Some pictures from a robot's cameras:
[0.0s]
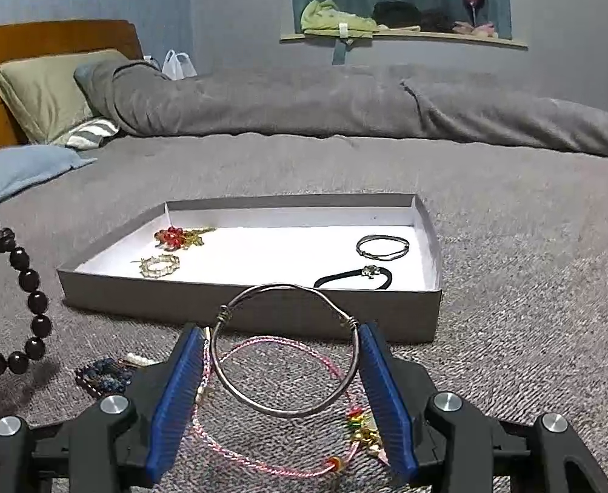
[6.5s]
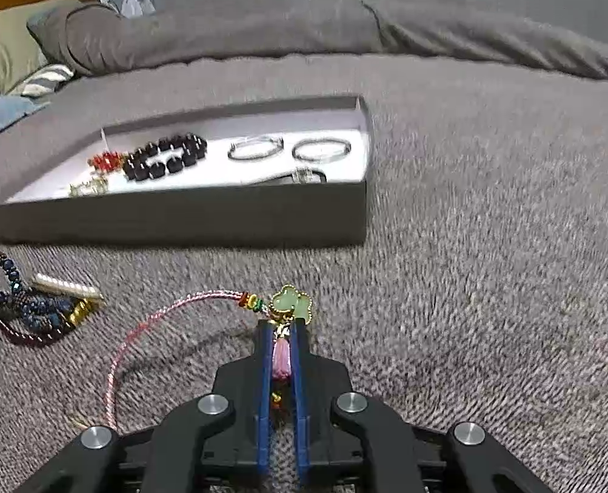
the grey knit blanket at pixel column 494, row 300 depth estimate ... 5.7 inches
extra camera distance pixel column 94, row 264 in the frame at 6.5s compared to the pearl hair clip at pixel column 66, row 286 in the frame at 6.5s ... 1.1 inches
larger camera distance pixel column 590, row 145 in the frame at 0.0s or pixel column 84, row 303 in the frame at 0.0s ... pixel column 590, row 145 in the frame at 0.0s
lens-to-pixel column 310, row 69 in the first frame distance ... 53.0 inches
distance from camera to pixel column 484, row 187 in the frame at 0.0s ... 18.9 inches
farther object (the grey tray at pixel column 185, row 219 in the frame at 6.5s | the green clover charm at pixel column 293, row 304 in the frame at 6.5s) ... the grey tray
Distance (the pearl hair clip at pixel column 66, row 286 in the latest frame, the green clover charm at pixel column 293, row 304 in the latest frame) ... 4.9 inches
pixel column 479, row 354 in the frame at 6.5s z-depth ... 5.0 inches
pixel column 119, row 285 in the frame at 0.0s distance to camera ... 9.6 inches
